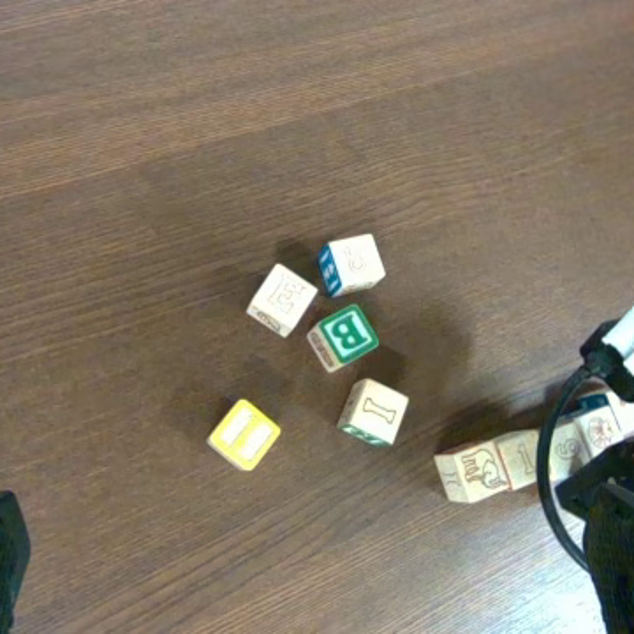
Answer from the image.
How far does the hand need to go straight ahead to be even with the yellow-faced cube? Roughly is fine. 19 cm.
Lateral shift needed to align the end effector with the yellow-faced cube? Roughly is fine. Left by 4 cm.
